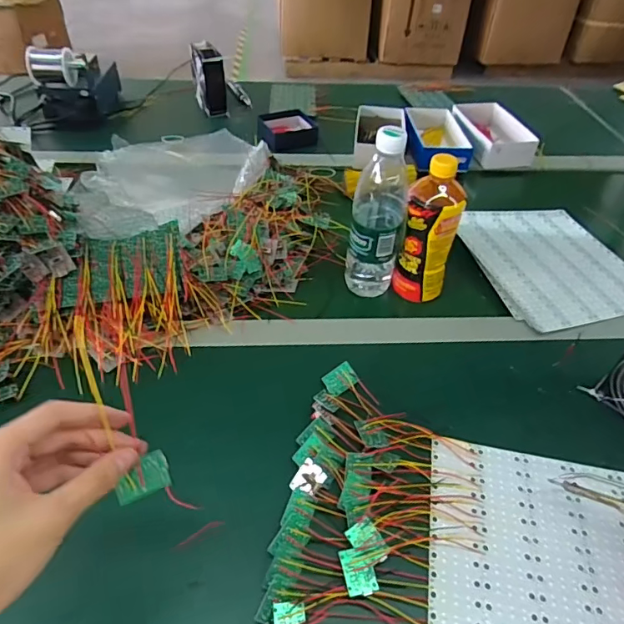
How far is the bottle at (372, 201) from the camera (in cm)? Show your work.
Opposite edges: (388, 125), (368, 297)
True span ≈ 21.4 cm
Span in the image = sqrt((388 - 368)^2 + (297 - 125)^2) = 173 px
Focal length ≈ 490 px
Distance = focal length * true span / span in the image = 490 * 21.4 / 173 = 60.6 cm
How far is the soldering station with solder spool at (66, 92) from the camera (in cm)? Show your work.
Opposite edges: (28, 76), (119, 77)
True span ≈ 18.8 cm
Span in the image = sqrt((119 - 28)^2 + (77 - 76)^2) = 91 px
Distance = focal length * true span / span in the image = 490 * 18.8 / 91 = 101.2 cm
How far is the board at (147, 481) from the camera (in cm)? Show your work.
Opposite edges: (115, 488), (168, 465)
True span ≈ 4.1 cm
Span in the image = sqrt((168 - 115)^2 + (488 - 465)^2) = 58 px
Distance = focal length * true span / span in the image = 490 * 4.1 / 58 = 34.6 cm
